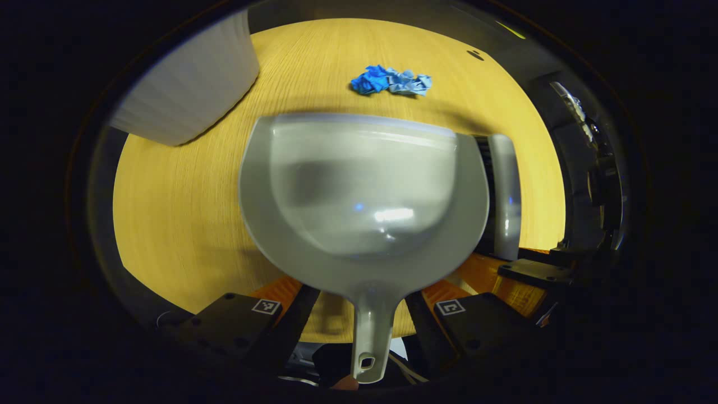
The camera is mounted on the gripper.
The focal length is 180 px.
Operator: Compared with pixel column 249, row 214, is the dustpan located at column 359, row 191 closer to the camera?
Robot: No.
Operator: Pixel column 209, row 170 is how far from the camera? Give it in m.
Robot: 0.140 m.
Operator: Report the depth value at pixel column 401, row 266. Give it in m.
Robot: Roughly 0.124 m from the viewpoint.
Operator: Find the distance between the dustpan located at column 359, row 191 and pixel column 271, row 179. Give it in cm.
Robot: About 7.7 cm apart.
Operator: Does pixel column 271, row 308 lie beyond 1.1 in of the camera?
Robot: Yes.
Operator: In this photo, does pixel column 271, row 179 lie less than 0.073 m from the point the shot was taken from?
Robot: No.
